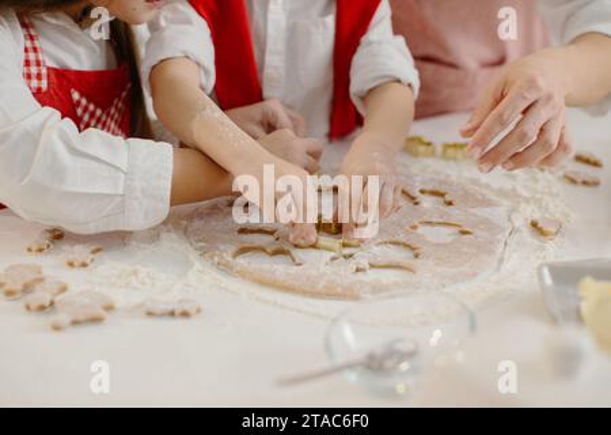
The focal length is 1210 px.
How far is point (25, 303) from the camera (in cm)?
123.3
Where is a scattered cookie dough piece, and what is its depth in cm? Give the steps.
Position in the image: (82, 309)
Edge pixels: (53, 318), (113, 301)
Span in pixels = sqrt((113 - 53)^2 + (318 - 301)^2) = 62 px
Physical span: about 6.3 cm
Distance = focal length * physical span / span in pixels = 1210 * 6.3 / 62 = 123.0 cm
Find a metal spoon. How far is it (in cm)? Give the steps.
Position in the image: (365, 362)
Edge pixels: (279, 384), (417, 348)
Span in pixels = sqrt((417 - 279)^2 + (384 - 348)^2) = 143 px
Physical span: about 12.9 cm
Distance = focal length * physical span / span in pixels = 1210 * 12.9 / 143 = 109.2 cm
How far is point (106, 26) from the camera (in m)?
1.563
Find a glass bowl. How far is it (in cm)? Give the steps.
Position in the image: (399, 331)
Edge pixels: (329, 356), (474, 316)
Span in pixels = sqrt((474 - 329)^2 + (356 - 316)^2) = 150 px
Physical span: about 14.2 cm
Distance = focal length * physical span / span in pixels = 1210 * 14.2 / 150 = 114.5 cm
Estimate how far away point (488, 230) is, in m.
1.398
